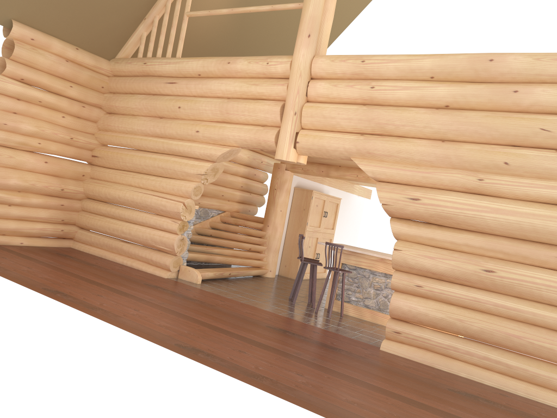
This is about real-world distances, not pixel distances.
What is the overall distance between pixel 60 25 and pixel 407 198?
7828 millimetres

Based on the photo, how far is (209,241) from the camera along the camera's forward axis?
38.1 ft

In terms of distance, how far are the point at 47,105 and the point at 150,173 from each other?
2.52 m

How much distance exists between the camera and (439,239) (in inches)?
274

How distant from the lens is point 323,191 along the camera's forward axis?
14552mm

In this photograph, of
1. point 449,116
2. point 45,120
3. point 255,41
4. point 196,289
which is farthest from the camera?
point 255,41

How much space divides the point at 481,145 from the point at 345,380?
12.4 ft

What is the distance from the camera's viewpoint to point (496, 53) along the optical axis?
22.3ft

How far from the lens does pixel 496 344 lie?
6398mm

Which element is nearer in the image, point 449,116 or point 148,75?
point 449,116

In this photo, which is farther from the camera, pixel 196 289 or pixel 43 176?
pixel 43 176

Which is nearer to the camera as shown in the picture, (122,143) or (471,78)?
(471,78)

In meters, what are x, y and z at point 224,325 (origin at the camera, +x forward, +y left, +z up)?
(6.80, 0.76, -1.64)

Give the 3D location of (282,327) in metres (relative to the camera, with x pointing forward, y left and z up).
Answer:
(7.30, -0.06, -1.79)

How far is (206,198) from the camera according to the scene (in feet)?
39.4

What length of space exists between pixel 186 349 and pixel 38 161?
670cm

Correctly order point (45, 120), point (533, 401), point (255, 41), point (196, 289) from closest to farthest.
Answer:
point (533, 401) → point (196, 289) → point (45, 120) → point (255, 41)

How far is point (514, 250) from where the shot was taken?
6425 millimetres

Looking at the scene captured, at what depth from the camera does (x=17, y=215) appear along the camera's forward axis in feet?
32.6

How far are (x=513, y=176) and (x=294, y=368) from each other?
12.8 feet

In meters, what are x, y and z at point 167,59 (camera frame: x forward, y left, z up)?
(10.23, 2.36, 3.17)

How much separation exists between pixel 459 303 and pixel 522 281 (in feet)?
2.85

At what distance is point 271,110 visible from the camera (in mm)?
8602
